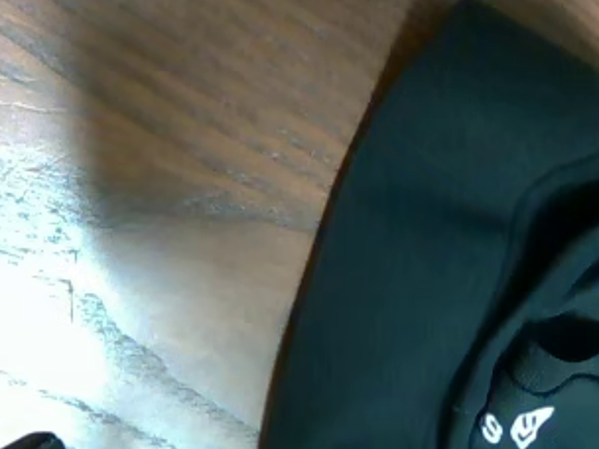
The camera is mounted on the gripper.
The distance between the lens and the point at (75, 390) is 19.3 cm.
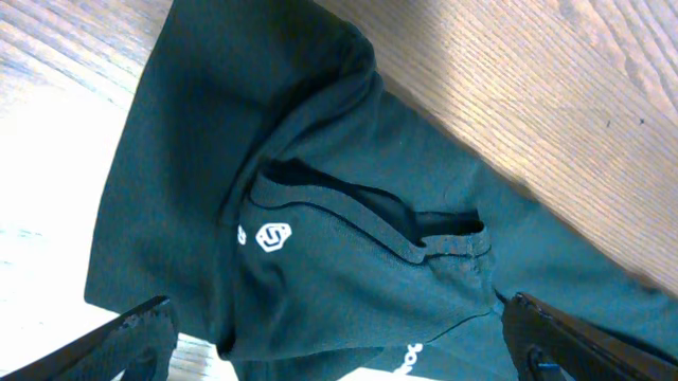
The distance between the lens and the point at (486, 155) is 23.3 cm.
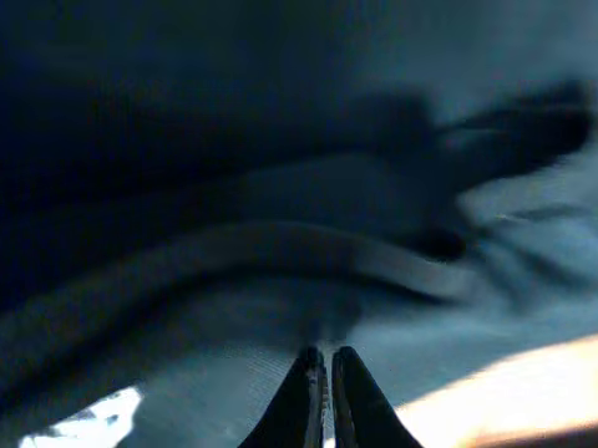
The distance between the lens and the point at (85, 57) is 8.0 cm.
